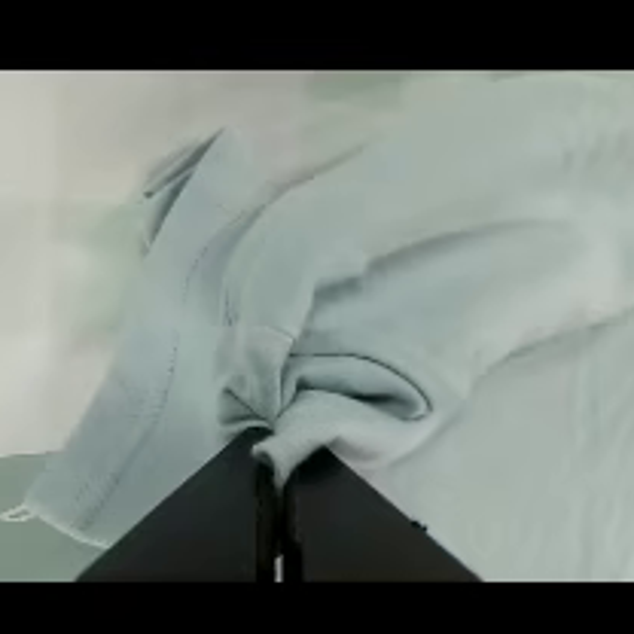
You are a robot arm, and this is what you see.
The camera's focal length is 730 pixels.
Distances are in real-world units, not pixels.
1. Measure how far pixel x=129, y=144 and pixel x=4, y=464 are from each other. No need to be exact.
Approx. 11 cm
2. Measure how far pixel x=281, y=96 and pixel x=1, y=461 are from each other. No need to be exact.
Approx. 15 cm
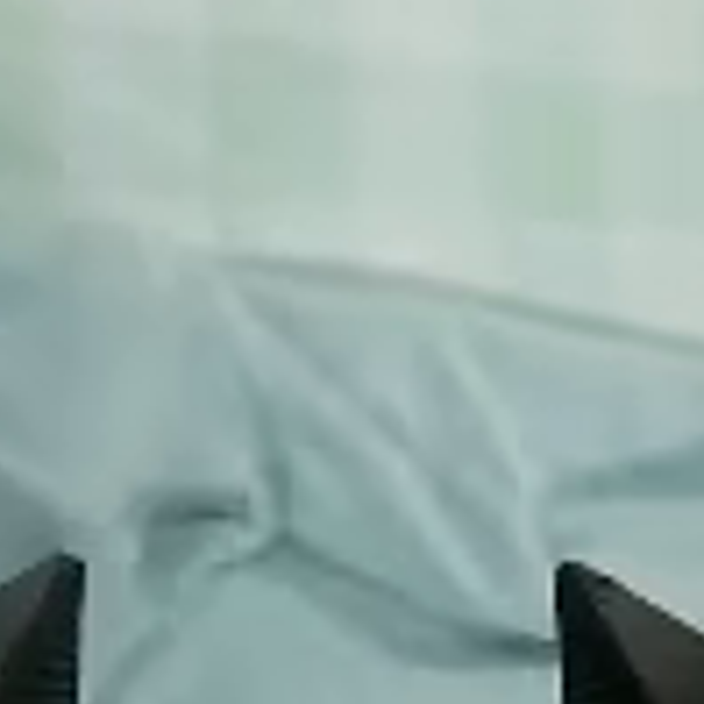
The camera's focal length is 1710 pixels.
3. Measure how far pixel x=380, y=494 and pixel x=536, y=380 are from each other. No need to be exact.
Approx. 5 cm
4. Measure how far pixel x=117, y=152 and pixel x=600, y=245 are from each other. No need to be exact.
Approx. 14 cm
